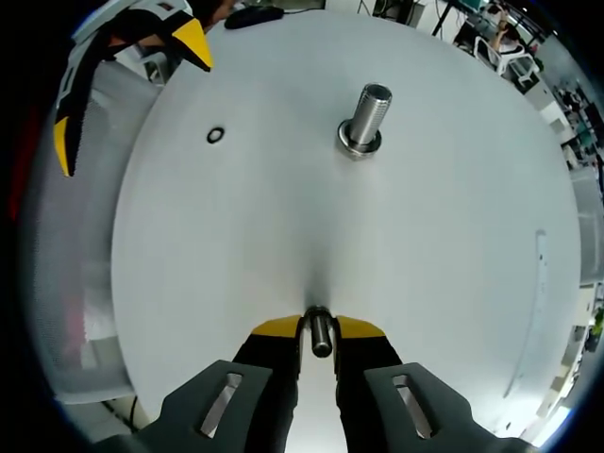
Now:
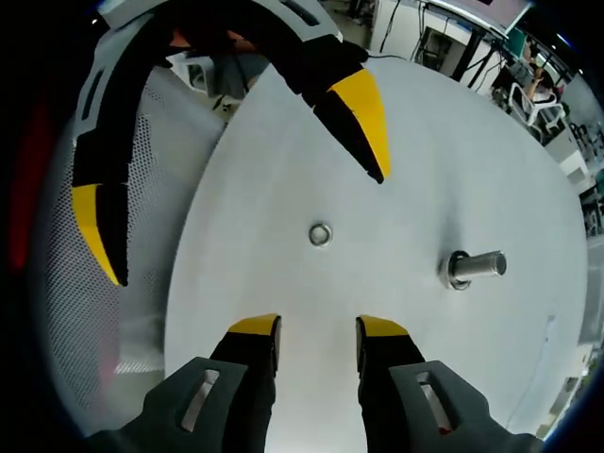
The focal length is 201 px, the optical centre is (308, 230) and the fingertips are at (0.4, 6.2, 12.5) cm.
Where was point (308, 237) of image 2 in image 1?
[206, 139]
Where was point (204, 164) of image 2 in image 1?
[141, 124]
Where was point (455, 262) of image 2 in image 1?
[350, 126]
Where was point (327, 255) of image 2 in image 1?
[221, 148]
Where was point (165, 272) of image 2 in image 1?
[110, 220]
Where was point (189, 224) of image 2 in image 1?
[127, 175]
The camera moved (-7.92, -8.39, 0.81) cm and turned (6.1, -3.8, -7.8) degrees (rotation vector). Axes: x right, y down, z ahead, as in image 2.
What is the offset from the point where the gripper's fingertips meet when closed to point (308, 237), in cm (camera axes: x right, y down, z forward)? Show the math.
Same point in image 1: (206, 139)
Lens distortion: too large to triangulate
Depth: about 16.8 cm
Right of the camera = (x - centre x) * depth / focal length = (308 - 308) * 16.8 / 201 = 0.0 cm
Down from the camera = (y - centre y) * depth / focal length = (237 - 230) * 16.8 / 201 = 0.6 cm
From the fingertips = (right, down, depth) - fingertips = (0.0, 0.6, 16.8) - (0.4, 6.2, 12.5) = (-0.4, -5.6, 4.3) cm
Would closing now pinch that exact spot? no
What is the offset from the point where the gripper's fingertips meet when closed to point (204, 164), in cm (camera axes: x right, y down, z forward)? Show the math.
Same point in image 1: (141, 124)
Lens distortion: too large to triangulate
Depth: about 19.9 cm
Right of the camera: about -12.0 cm
Down from the camera: about -7.6 cm
From the fingertips = (right, down, depth) - fingertips = (-12.0, -7.6, 19.9) - (0.4, 6.2, 12.5) = (-12.4, -13.8, 7.4) cm
Would closing now pinch that exact spot? no
